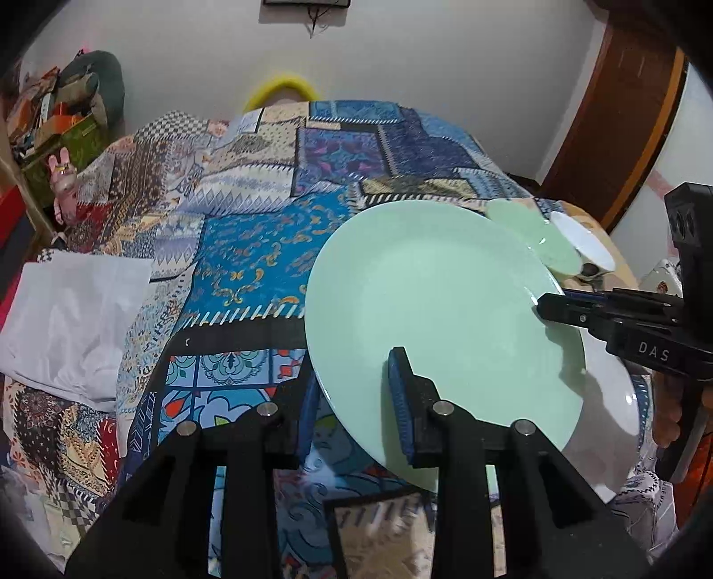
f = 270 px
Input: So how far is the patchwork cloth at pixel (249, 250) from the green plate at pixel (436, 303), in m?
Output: approx 0.192 meters
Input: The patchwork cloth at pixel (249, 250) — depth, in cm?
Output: 25.6 centimeters, roughly.
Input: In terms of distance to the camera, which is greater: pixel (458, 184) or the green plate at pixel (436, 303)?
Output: Pixel (458, 184) is more distant.
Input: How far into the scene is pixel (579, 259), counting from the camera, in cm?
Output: I'd say 25.1 centimeters.
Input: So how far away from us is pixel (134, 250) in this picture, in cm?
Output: Maybe 39.4 centimeters.
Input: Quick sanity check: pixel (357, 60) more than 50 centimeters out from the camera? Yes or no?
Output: yes
